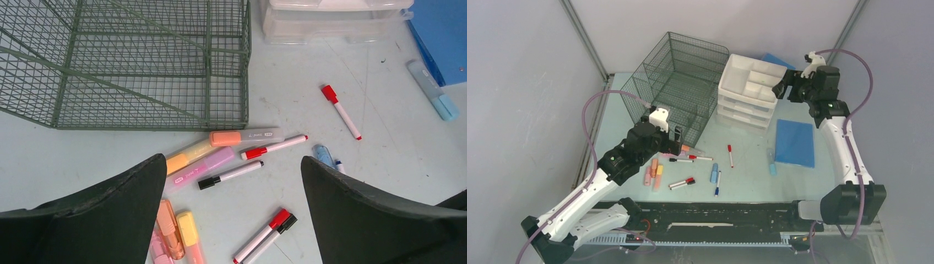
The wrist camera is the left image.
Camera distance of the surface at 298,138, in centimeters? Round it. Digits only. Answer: 38
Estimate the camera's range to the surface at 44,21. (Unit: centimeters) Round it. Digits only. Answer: 39
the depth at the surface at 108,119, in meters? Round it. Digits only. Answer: 0.38
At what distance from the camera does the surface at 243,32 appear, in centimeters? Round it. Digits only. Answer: 40
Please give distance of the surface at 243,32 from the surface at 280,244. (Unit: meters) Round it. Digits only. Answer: 0.34
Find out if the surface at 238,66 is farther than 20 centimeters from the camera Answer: yes
